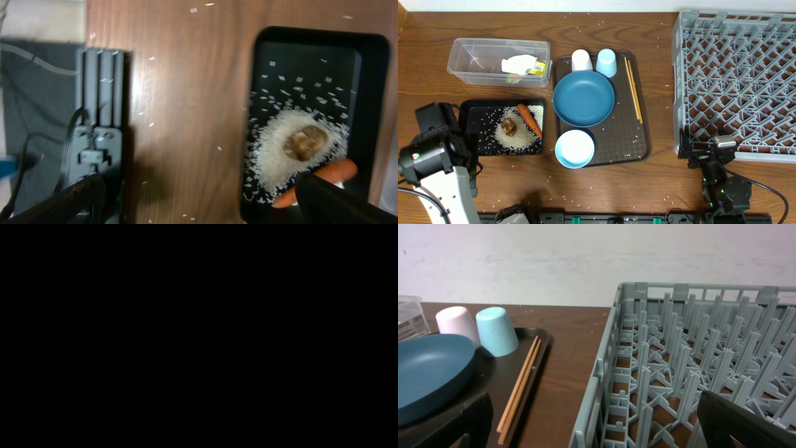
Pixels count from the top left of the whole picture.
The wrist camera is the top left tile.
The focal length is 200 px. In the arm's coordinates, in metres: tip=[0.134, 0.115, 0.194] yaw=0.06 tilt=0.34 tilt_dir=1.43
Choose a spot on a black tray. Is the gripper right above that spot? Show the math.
Black tray: pixel (366, 50)
Where the gripper would land: (189, 118)
Offset right in the picture ≈ 0.254 m
Offset up in the picture ≈ 0.103 m
Picture right, in the arm's axes = (cos(yaw), sin(yaw)) = (cos(0.06), sin(0.06)) = (0.998, 0.060)
Picture up, in the arm's axes = (-sin(yaw), cos(yaw)) = (-0.060, 0.998)
Move = offset right × picture right + offset up × picture up = 0.254 × (0.998, 0.060) + 0.103 × (-0.060, 0.998) = (0.247, 0.118) m
New position = tip + move = (0.134, 0.115) + (0.247, 0.118) = (0.381, 0.233) m
Length of the move = √(0.247² + 0.118²) = 0.274 m
Lined up (within 0.02 m)? 0.274 ≥ 0.02, so no
